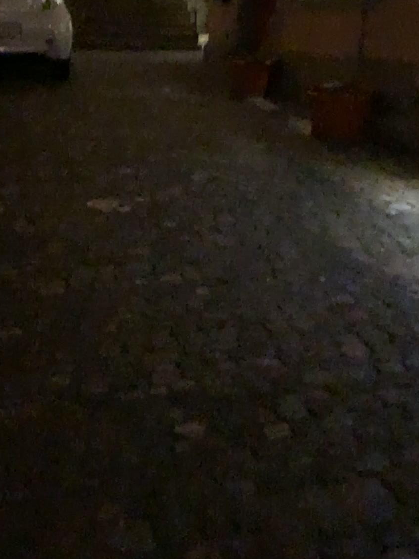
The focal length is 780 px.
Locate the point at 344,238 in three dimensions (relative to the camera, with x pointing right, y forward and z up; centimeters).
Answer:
(68, 399, 21)

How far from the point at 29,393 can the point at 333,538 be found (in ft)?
3.51

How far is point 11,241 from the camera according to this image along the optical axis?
3.75 m

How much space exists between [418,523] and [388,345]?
0.99 meters

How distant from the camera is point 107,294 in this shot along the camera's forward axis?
10.7ft

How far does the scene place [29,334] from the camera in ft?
9.59

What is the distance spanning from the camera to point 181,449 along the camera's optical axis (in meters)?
2.30

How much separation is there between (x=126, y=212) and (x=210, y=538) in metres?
2.50

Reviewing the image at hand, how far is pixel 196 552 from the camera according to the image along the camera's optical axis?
188 centimetres

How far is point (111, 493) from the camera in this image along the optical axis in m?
2.10

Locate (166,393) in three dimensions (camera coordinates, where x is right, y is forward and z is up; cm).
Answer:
(-14, 258, -37)

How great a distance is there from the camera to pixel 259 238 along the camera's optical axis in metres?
3.94

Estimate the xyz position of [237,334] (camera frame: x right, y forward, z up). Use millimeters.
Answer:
(102, 2983, -204)

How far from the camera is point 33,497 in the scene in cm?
208

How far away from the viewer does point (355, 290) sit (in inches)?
134
